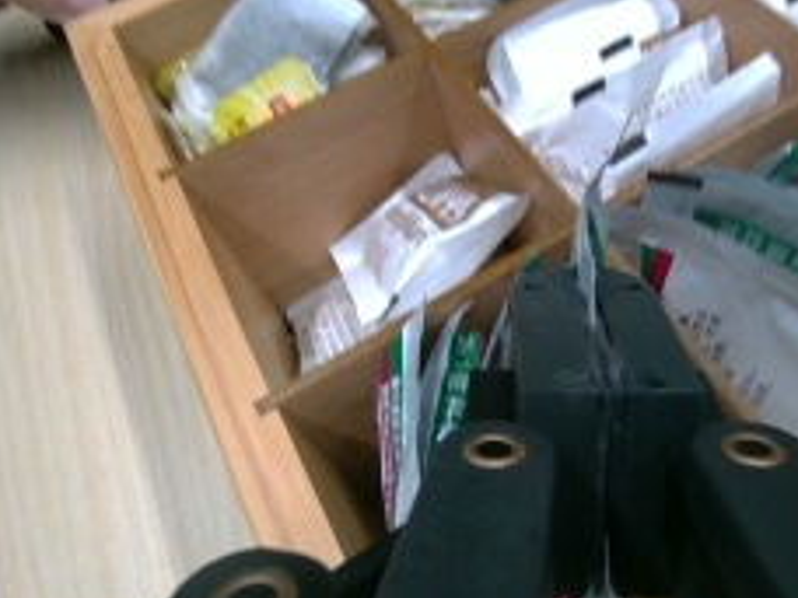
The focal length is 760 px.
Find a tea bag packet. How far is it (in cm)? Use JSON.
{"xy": [425, 239], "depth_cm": 17.5}
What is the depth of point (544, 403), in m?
0.078
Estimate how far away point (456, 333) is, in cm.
13.5
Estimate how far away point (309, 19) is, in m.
0.207
